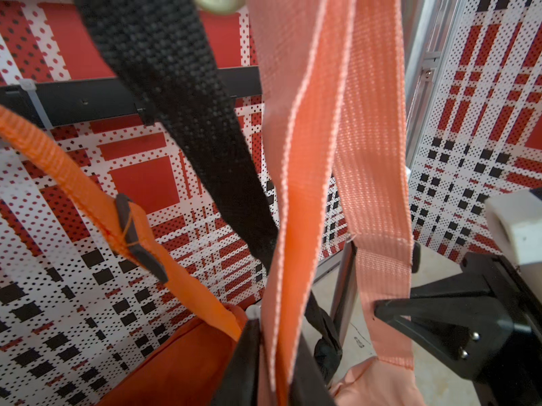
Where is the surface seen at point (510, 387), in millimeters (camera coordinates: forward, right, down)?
(155, 160, 116)

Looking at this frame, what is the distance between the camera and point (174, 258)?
375 mm

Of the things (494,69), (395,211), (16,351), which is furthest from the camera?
(494,69)

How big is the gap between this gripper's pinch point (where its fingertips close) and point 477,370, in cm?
18.2

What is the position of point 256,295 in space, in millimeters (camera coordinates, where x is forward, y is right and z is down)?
(566, -35, 214)

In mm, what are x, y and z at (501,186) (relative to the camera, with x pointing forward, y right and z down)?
(551, 550, -36)

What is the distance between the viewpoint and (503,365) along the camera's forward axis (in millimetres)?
160

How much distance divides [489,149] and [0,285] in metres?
0.888

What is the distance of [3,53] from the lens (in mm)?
176

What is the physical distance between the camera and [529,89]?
46.7cm

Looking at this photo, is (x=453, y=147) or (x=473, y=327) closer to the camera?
(x=473, y=327)

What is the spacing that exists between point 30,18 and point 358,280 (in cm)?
33.0

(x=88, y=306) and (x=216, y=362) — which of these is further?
(x=216, y=362)

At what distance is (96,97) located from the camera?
0.193 m

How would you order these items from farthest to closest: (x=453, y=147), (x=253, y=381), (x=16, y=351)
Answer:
1. (x=453, y=147)
2. (x=16, y=351)
3. (x=253, y=381)

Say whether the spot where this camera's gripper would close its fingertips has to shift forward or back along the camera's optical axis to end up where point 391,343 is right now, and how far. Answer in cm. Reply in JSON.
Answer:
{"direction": "forward", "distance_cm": 11.3}

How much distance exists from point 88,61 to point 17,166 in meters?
0.114

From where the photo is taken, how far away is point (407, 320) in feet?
0.613

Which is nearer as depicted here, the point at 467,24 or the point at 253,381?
the point at 253,381

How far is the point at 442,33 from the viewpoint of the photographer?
52.3cm

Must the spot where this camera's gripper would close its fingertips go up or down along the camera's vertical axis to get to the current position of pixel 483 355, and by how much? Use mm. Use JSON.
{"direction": "down", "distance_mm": 51}

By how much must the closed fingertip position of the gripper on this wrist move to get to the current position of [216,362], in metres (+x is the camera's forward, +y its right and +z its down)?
(0.308, -0.095, 0.213)

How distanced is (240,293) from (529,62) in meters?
0.751

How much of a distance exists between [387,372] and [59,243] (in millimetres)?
376

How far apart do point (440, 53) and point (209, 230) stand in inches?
25.33

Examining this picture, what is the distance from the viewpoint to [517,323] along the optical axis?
147 mm

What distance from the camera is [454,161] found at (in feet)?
1.999
